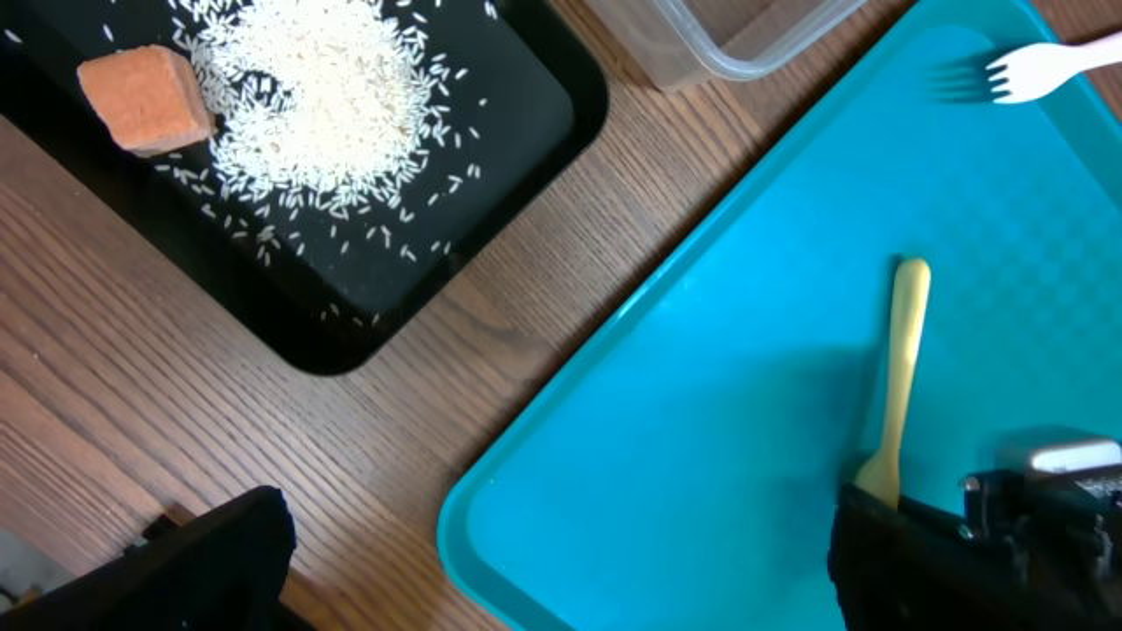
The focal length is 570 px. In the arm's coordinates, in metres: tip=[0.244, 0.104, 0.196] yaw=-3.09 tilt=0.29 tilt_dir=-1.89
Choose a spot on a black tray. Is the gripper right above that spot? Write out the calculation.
Black tray: pixel (535, 76)
Where the gripper would land: (518, 310)
Gap right in the image ≈ 0.008 m
Gap up in the image ≈ 0.114 m
Image right, in the arm's axes = (cos(yaw), sin(yaw)) = (cos(-3.09), sin(-3.09)) = (-0.999, -0.052)
Image up, in the arm's axes = (-sin(yaw), cos(yaw)) = (0.052, -0.999)
Move = gap right * image right + gap up * image up = 0.008 * (-0.999, -0.052) + 0.114 * (0.052, -0.999) = (-0.002, -0.114) m
Goal = tip + move = (0.244, 0.104) + (-0.002, -0.114) = (0.242, -0.010) m
Distance to move = sqrt((-0.002)^2 + (-0.114)^2) = 0.114 m
Lined up (within 0.02 m)? 0.114 >= 0.02, so no
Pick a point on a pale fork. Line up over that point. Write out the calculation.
Pale fork: pixel (1042, 63)
Where the gripper would land: (518, 310)
Gap right in the image ≈ 0.251 m
Gap up in the image ≈ 0.123 m
Image right, in the arm's axes = (cos(yaw), sin(yaw)) = (cos(-3.09), sin(-3.09)) = (-0.999, -0.052)
Image up, in the arm's axes = (-sin(yaw), cos(yaw)) = (0.052, -0.999)
Move = gap right * image right + gap up * image up = 0.251 * (-0.999, -0.052) + 0.123 * (0.052, -0.999) = (-0.244, -0.136) m
Goal = tip + move = (0.244, 0.104) + (-0.244, -0.136) = (0.000, -0.032) m
Distance to move = sqrt((-0.244)^2 + (-0.136)^2) = 0.279 m
Lined up before the move (within 0.02 m)? 0.279 >= 0.02, so no
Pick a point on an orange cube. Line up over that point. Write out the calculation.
Orange cube: pixel (137, 81)
Where the gripper would land: (518, 310)
Gap right in the image ≈ -0.158 m
Gap up in the image ≈ 0.102 m
Image right, in the arm's axes = (cos(yaw), sin(yaw)) = (cos(-3.09), sin(-3.09)) = (-0.999, -0.052)
Image up, in the arm's axes = (-sin(yaw), cos(yaw)) = (0.052, -0.999)
Move = gap right * image right + gap up * image up = -0.158 * (-0.999, -0.052) + 0.102 * (0.052, -0.999) = (0.163, -0.094) m
Goal = tip + move = (0.244, 0.104) + (0.163, -0.094) = (0.407, 0.010) m
Distance to move = sqrt(0.163^2 + (-0.094)^2) = 0.188 m
Lined up before the move (within 0.02 m)? 0.188 >= 0.02, so no
